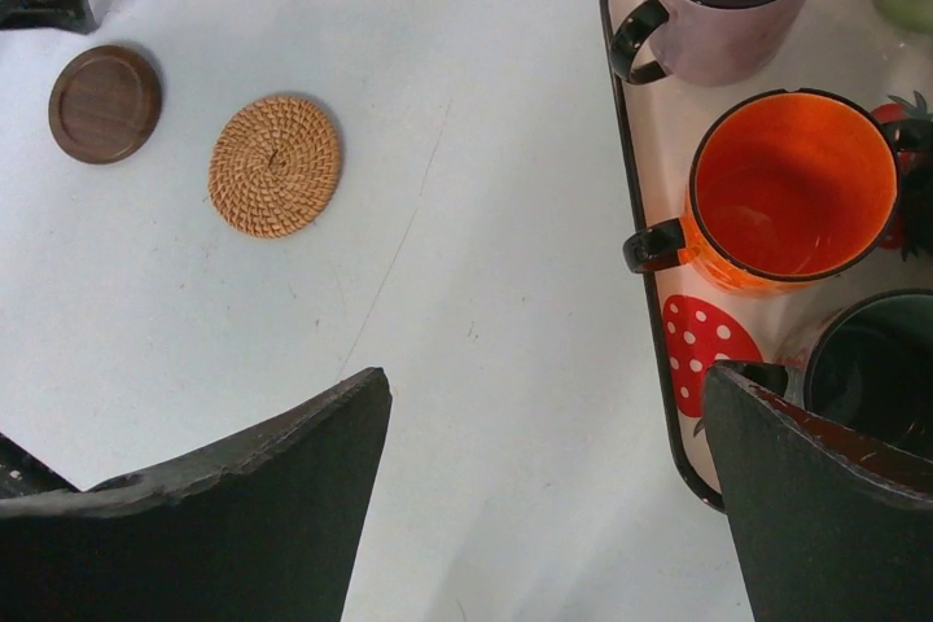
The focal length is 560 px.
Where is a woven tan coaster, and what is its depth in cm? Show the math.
Position in the image: (272, 182)
Edge pixels: (242, 231), (307, 102)
Apparent size = √((307 - 242)² + (231 - 102)²) = 144 px
Physical size ≈ 10.0 cm
Depth = focal length · physical size / apparent size = 560 · 10.0 / 144 = 38.9 cm
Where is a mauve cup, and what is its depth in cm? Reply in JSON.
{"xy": [714, 39], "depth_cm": 28.2}
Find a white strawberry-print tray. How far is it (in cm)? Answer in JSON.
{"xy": [910, 74], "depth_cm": 32.3}
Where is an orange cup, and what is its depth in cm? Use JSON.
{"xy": [783, 220], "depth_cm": 32.0}
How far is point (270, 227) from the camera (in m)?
0.377
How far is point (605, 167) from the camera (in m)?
0.347
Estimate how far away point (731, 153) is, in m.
0.286
